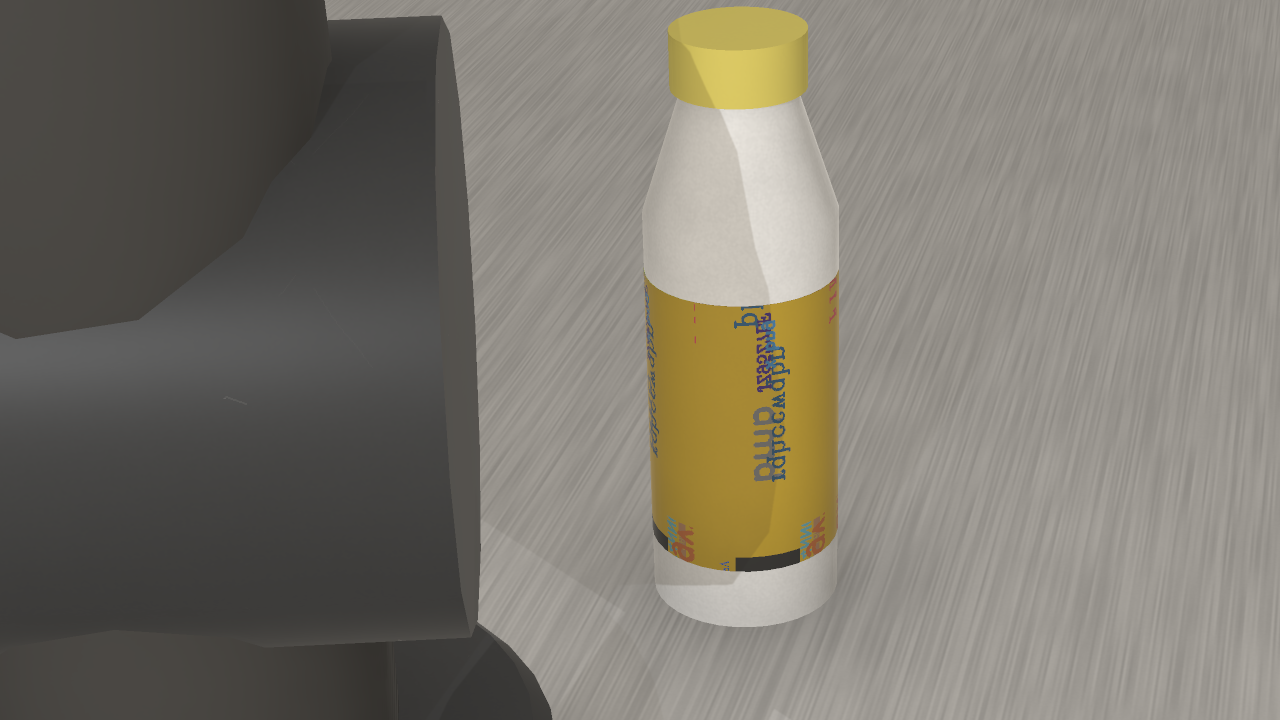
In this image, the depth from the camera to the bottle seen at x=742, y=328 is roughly 50 centimetres.
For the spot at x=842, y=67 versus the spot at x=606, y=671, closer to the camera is the spot at x=606, y=671.
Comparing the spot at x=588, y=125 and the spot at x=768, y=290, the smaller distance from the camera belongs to the spot at x=768, y=290.
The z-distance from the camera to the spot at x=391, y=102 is 36 centimetres.
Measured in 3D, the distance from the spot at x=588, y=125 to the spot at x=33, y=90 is 52 centimetres.
